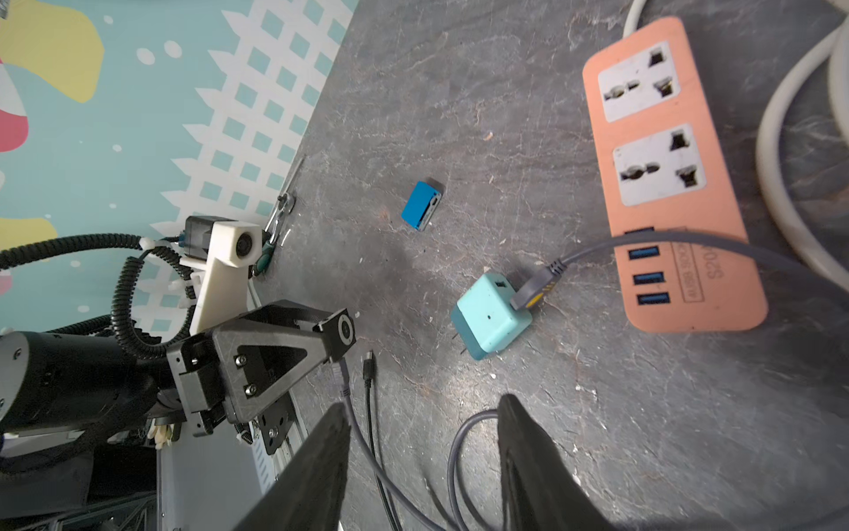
Q: Left or right of the gripper: the orange power strip?
[A] right [B] left
A: A
Q: Along the approach axis, how far is the orange power strip ahead of the jaws?
[A] 10.9 cm [B] 3.0 cm [C] 1.6 cm [D] 5.7 cm
A: D
Q: In the image, to point at the orange power strip, up or down for the end effector?
[A] down [B] up
A: B
